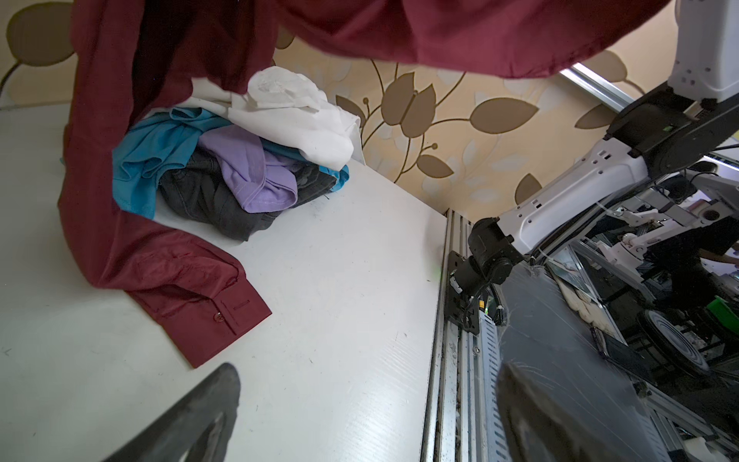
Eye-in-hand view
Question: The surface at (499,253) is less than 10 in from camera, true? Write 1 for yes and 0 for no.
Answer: 0

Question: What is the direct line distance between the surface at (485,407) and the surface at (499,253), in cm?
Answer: Roughly 22.7 cm

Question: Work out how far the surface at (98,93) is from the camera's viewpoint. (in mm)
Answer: Roughly 150 mm

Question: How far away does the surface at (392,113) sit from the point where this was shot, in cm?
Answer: Roughly 73.5 cm

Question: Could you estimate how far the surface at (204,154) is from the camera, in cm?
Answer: Roughly 35.1 cm

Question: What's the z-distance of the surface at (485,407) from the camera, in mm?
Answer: Roughly 376 mm

